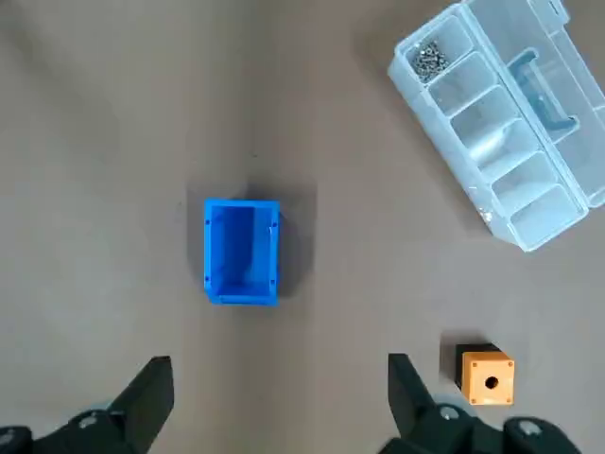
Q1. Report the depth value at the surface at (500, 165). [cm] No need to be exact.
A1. 54 cm.

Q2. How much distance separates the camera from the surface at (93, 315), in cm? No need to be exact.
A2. 66 cm.

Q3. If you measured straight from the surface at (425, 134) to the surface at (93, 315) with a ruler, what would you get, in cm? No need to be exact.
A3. 67 cm.

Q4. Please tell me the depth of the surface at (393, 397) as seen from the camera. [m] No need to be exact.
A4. 0.14 m.

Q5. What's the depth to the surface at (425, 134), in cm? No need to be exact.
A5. 61 cm.

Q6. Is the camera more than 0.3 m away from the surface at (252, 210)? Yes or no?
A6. Yes.

